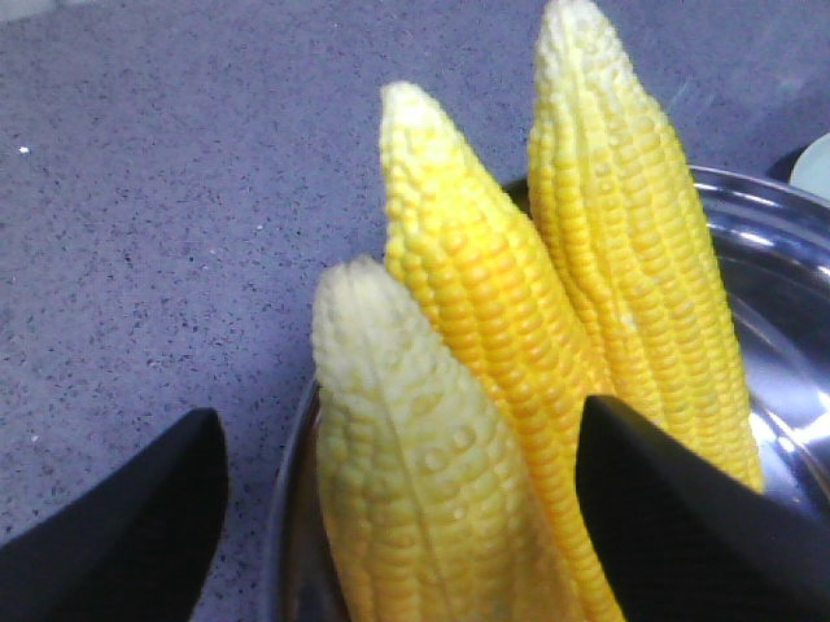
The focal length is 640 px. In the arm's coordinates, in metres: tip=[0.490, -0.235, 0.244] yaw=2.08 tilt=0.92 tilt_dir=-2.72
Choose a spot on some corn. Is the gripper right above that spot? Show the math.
Corn: pixel (436, 528)
Spot straight below the gripper: (398, 443)
Error right in the image ~ 0.008 m
Error up in the image ~ -0.012 m
Image right, in the arm's axes = (cos(yaw), sin(yaw)) = (cos(2.08), sin(2.08)) = (-0.487, 0.873)
Image up, in the arm's axes = (-sin(yaw), cos(yaw)) = (-0.873, -0.487)
Move = error right * image right + error up * image up = 0.008 * (-0.487, 0.873) + (-0.012) * (-0.873, -0.487) = (0.007, 0.013) m
Goal = tip + move = (0.490, -0.235) + (0.007, 0.013) = (0.497, -0.222) m
Distance to move = sqrt(0.007**2 + 0.013**2) = 0.015 m
Lined up (within 0.02 m)? 0.015 < 0.02, so yes
